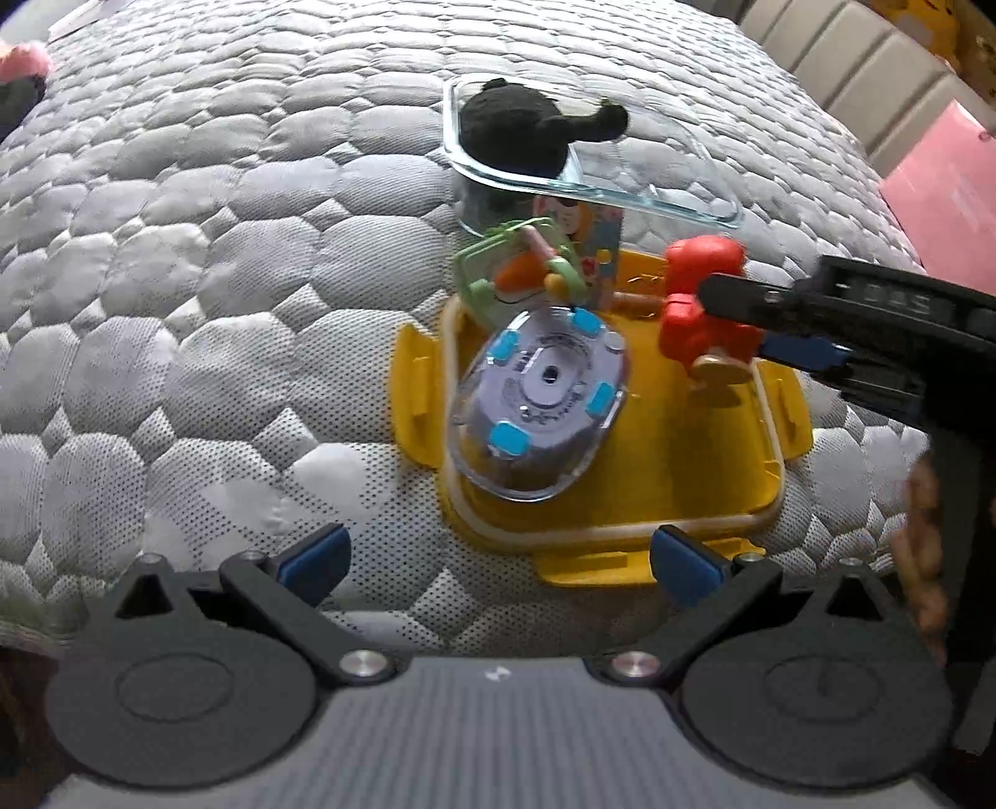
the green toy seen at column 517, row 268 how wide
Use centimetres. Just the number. 5.7
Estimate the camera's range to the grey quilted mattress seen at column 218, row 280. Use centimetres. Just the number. 20.8
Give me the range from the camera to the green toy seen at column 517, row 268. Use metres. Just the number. 0.195
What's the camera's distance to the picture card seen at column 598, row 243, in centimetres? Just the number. 22.6
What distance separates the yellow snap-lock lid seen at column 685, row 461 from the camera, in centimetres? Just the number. 21.4
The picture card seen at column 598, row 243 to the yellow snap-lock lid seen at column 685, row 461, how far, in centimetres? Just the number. 11.9
